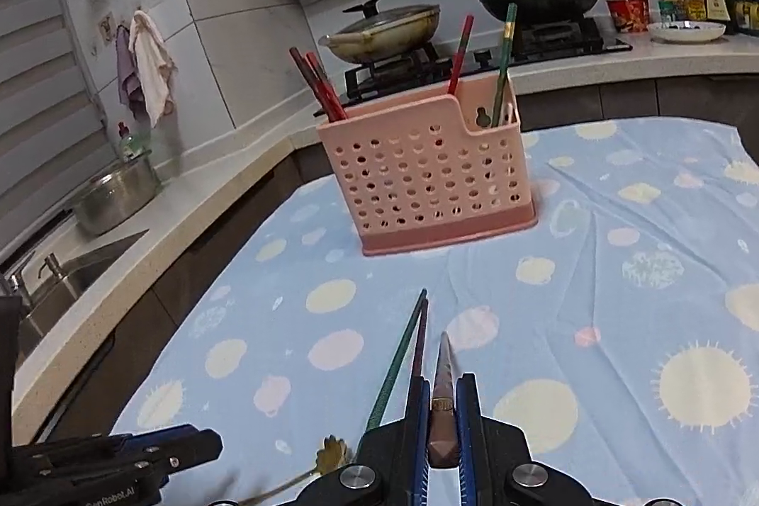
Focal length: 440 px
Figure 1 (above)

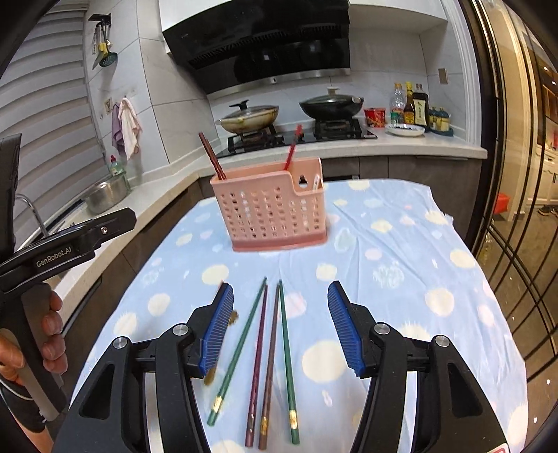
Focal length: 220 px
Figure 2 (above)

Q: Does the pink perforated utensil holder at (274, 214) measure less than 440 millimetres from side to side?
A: yes
